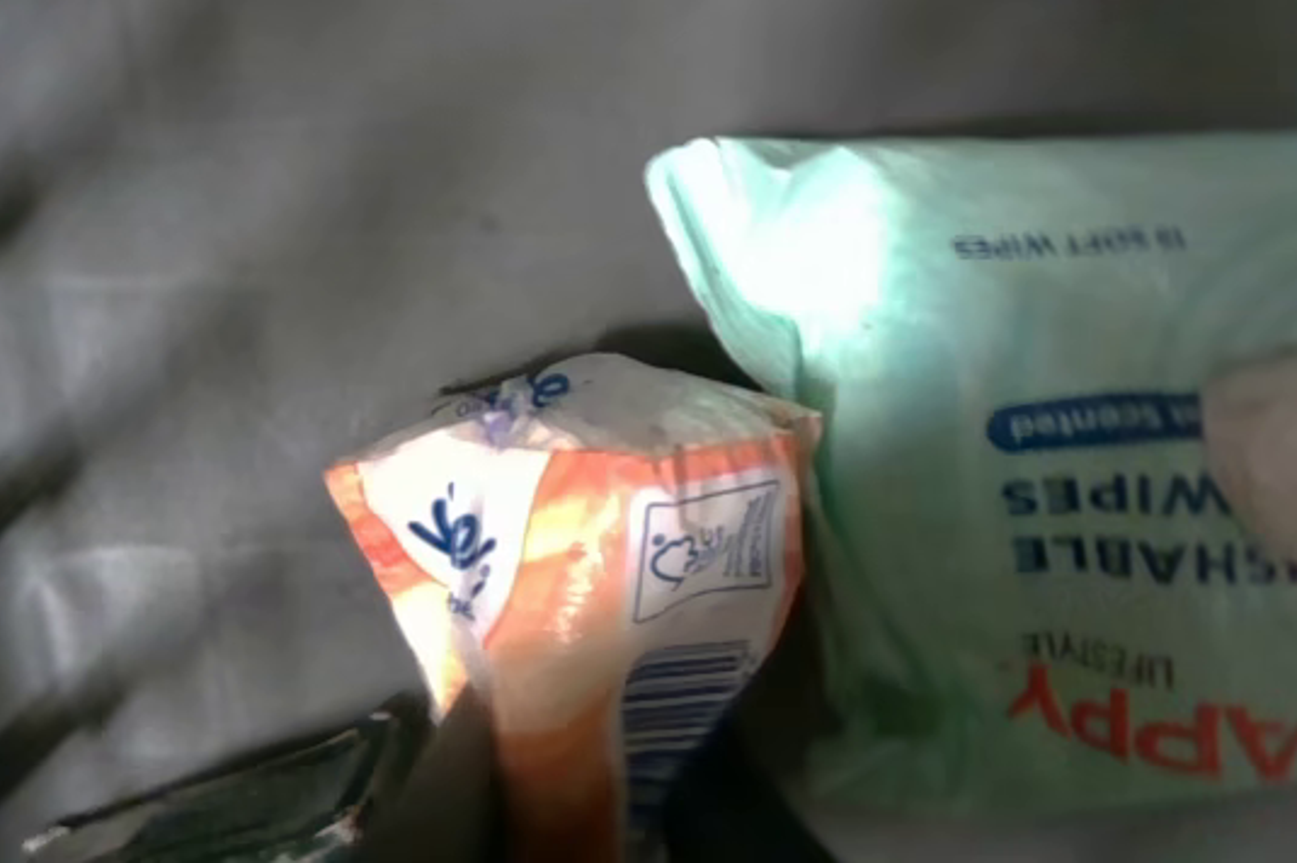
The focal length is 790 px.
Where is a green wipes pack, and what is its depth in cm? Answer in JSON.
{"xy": [995, 296], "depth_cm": 8.3}
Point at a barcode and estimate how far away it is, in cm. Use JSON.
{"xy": [689, 677], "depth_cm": 7.1}
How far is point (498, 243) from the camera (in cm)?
10.0
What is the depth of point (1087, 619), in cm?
8.4
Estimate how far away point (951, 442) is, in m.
0.085
